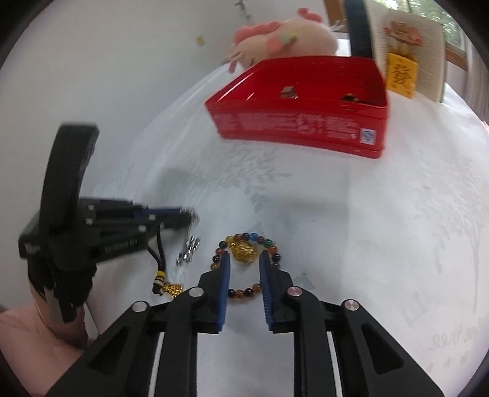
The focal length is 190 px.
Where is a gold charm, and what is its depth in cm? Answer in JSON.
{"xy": [245, 251], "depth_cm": 16.5}
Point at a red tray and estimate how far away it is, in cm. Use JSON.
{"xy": [248, 109], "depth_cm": 21.5}
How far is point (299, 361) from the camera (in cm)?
4.5
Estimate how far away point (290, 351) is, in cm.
10.8
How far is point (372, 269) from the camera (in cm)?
12.0
